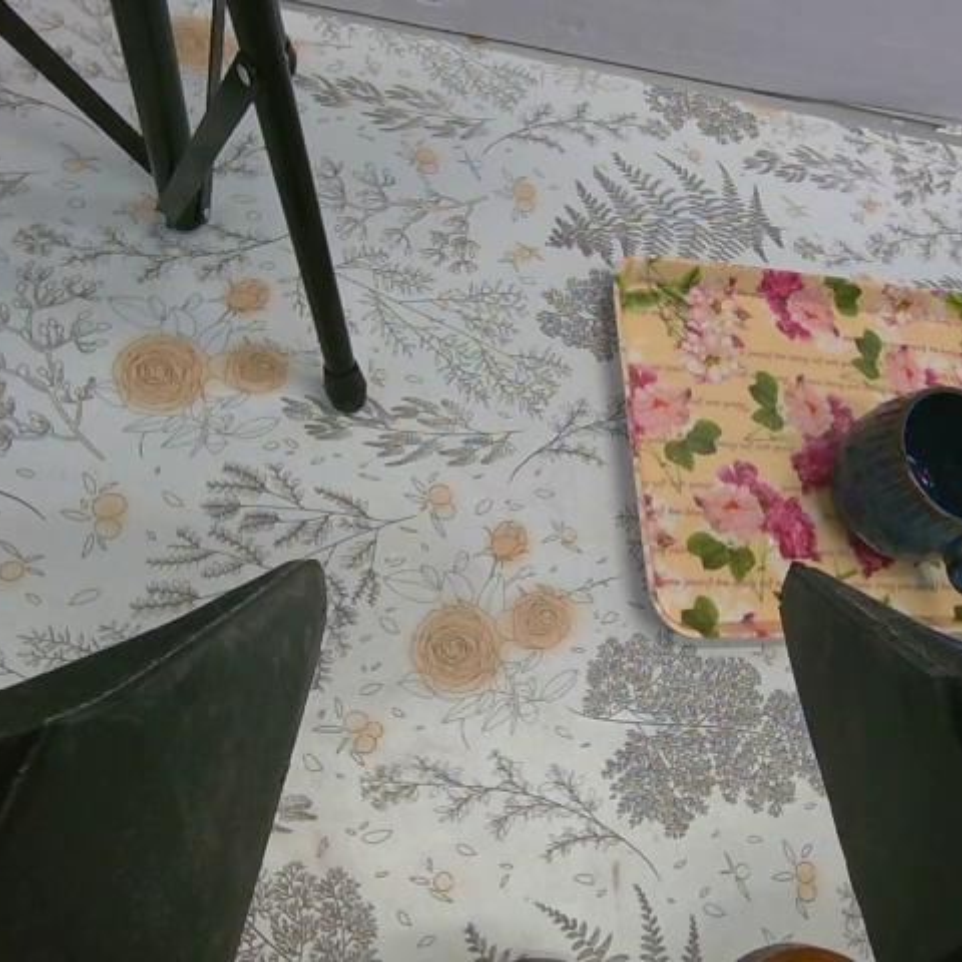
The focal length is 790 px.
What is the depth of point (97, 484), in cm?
32.8
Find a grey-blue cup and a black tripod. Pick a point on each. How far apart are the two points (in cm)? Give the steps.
Grey-blue cup: pixel (926, 451), depth ≈ 42.6 cm
Black tripod: pixel (157, 149), depth ≈ 32.9 cm
Gap across the image ≈ 39.0 cm
Depth gap = 42.6 - 32.9 = 9.7 cm
Total distance = sqrt(gap across the image^2 + depth gap^2) = sqrt(39.0^2 + 9.7^2) = 40.2 cm
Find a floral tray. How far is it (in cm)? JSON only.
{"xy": [752, 365], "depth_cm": 44.4}
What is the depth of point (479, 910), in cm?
31.1
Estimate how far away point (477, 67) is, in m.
0.474
